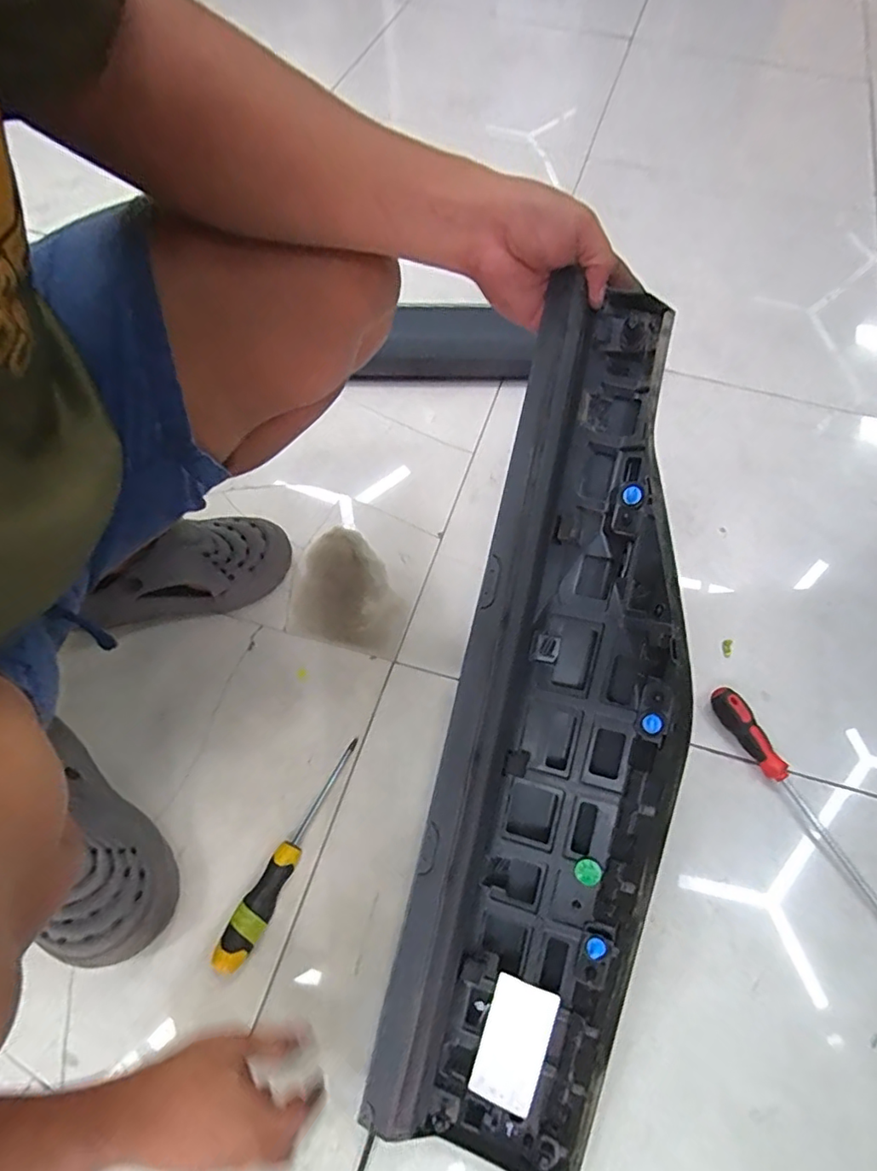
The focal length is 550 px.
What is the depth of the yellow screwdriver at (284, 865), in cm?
53.7
